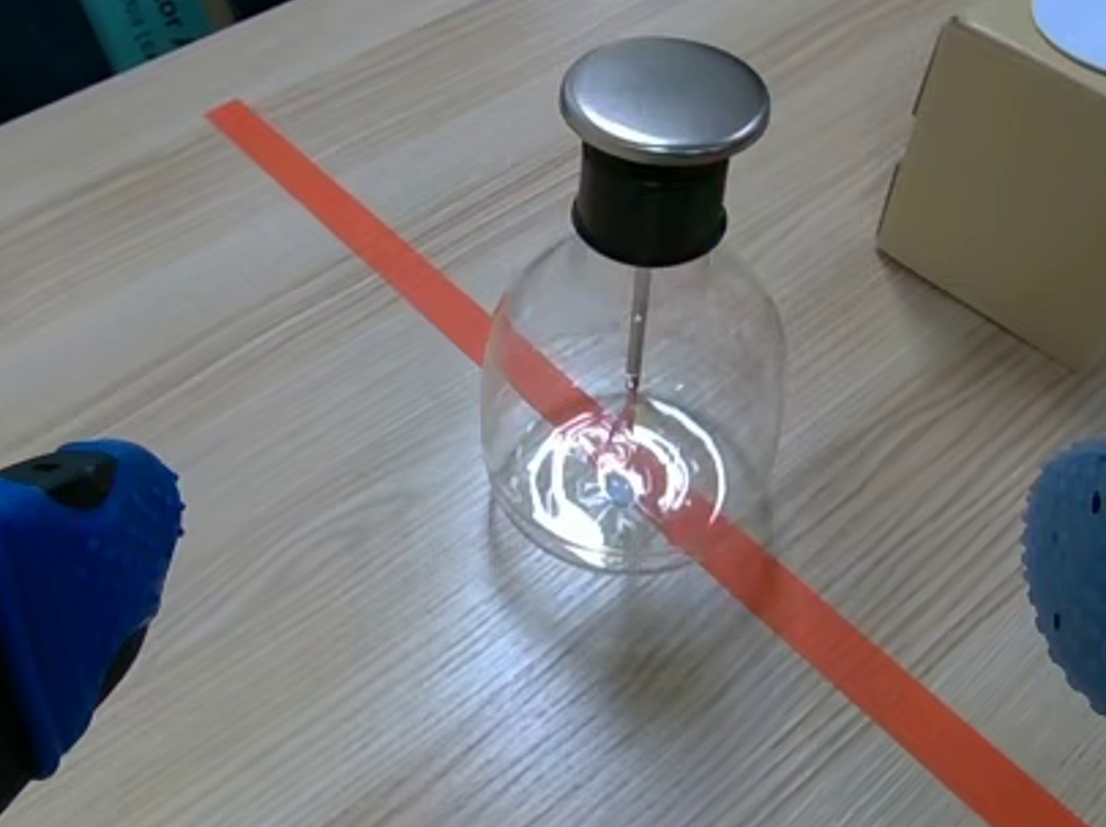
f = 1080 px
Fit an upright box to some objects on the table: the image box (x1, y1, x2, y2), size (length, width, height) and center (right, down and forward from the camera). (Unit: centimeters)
- clear glass bottle: [481, 38, 786, 570], [8.3, 5.7, 15.4], [2.2, -1.7, 30.6] cm

